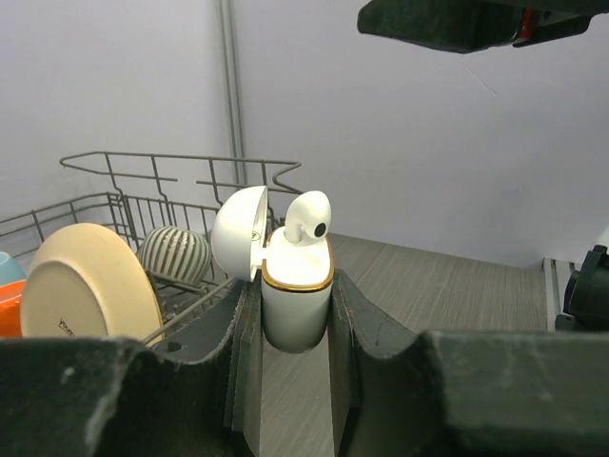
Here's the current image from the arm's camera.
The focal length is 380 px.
Comparing the lid at <240, 226> with the white earbud at <309, 211>, the object at greater depth is the white earbud.
